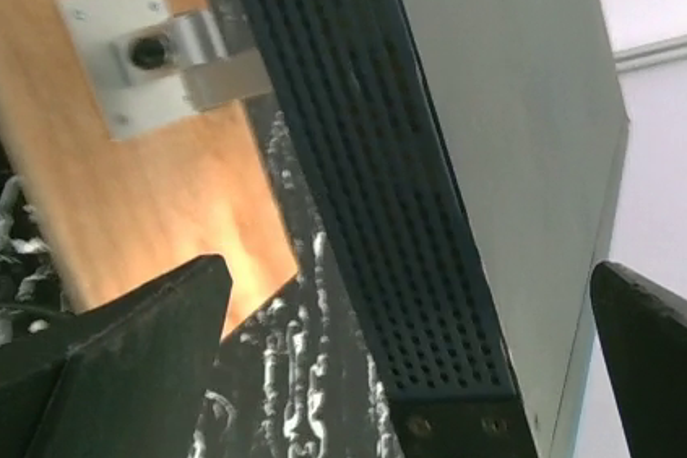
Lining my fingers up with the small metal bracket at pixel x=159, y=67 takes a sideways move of 176 millimetres to the left.
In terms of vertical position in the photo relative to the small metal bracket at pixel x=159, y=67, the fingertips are further down.
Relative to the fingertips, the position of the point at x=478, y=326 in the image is lower.
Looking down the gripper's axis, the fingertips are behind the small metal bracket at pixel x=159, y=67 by 260 millimetres.
